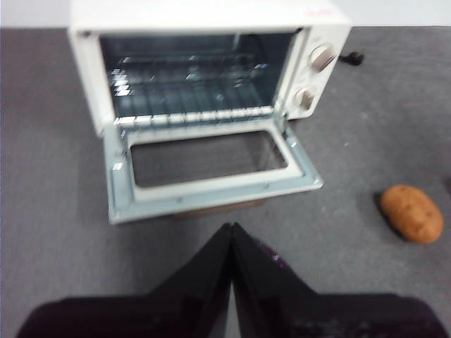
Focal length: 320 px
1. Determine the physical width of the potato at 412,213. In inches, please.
2.5 in
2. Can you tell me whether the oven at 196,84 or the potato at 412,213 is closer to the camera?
the potato
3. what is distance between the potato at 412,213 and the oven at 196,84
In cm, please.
40.0 cm
